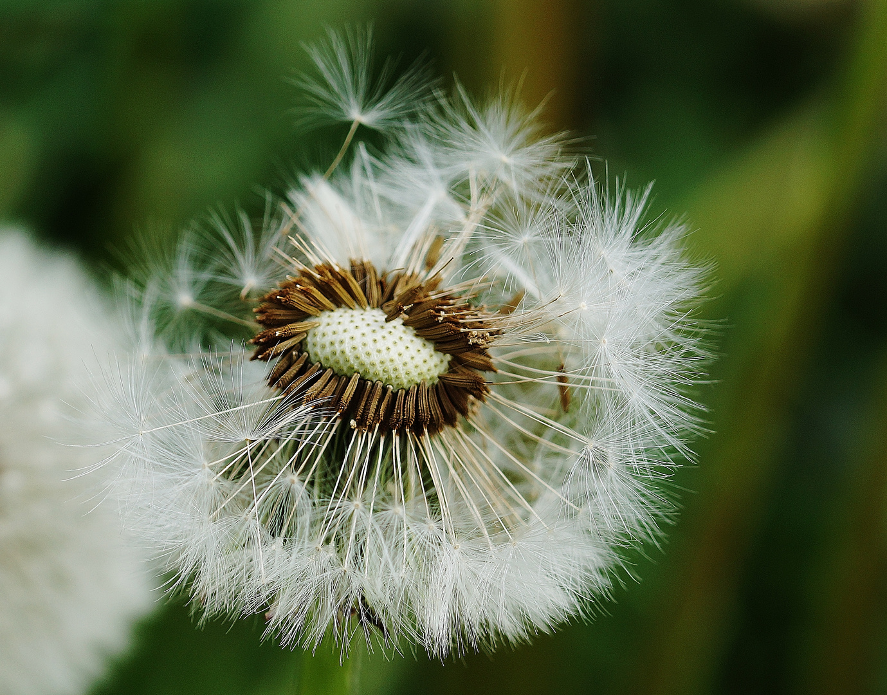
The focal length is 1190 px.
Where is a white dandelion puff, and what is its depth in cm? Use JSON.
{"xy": [426, 398], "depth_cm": 7.7}
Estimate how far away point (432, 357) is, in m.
0.08
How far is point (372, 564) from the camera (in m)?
0.08
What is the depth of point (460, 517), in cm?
8.0
